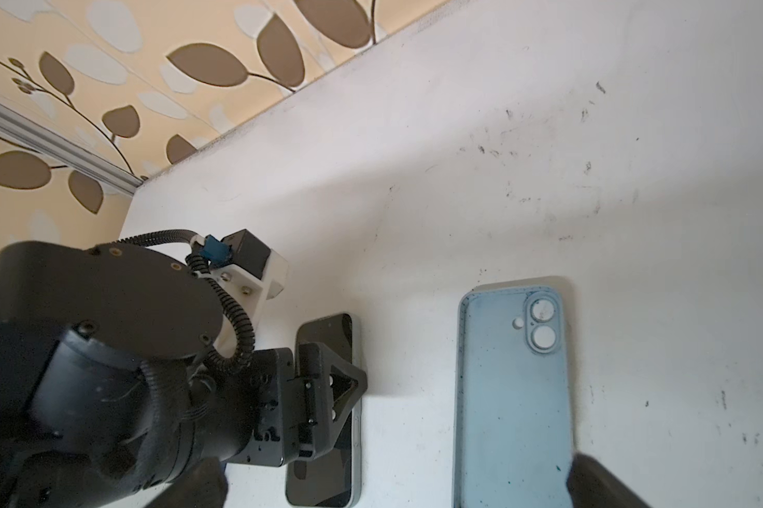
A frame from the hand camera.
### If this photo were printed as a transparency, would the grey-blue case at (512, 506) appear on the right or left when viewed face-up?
right

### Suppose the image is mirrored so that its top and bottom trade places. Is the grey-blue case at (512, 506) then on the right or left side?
right

